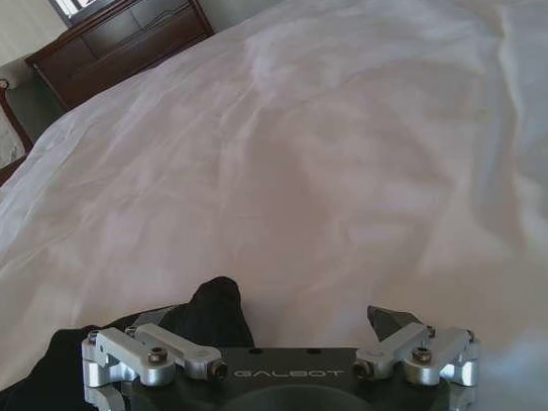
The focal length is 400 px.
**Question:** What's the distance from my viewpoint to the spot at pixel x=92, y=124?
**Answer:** 87.5 centimetres from the camera.

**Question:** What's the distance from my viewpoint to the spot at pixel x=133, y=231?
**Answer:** 37.7 centimetres from the camera.

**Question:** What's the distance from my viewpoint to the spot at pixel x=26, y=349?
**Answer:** 29.8 centimetres from the camera.

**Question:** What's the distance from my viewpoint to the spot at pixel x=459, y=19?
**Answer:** 43.5 centimetres from the camera.

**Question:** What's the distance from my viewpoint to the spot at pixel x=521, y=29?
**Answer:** 36.3 centimetres from the camera.

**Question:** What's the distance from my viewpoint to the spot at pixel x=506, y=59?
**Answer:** 33.7 centimetres from the camera.

